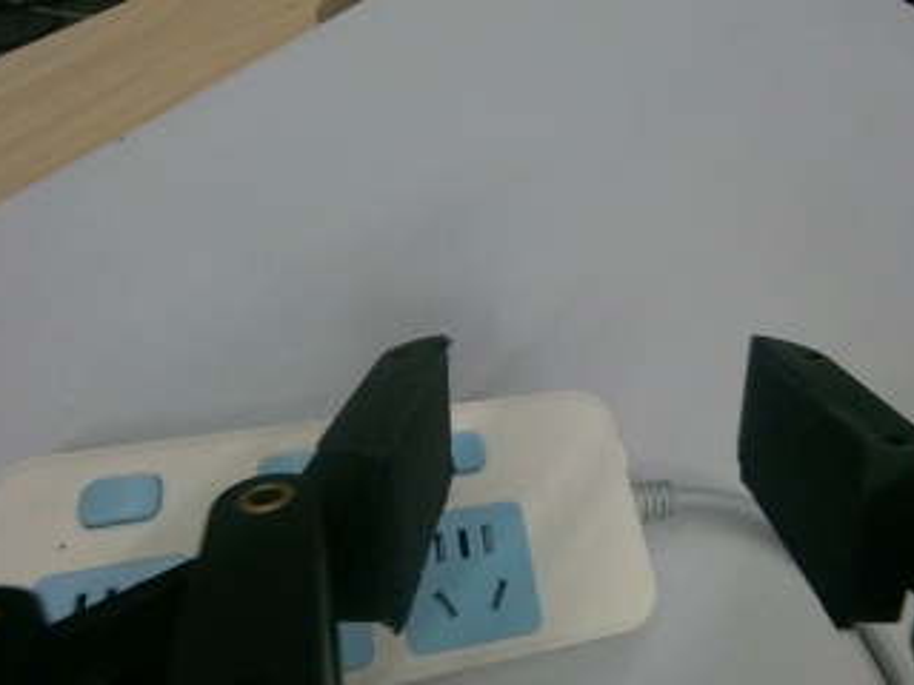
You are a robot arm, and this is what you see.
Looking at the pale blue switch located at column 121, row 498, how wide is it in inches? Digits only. 0.5
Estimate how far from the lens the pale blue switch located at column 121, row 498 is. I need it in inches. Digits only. 6.2
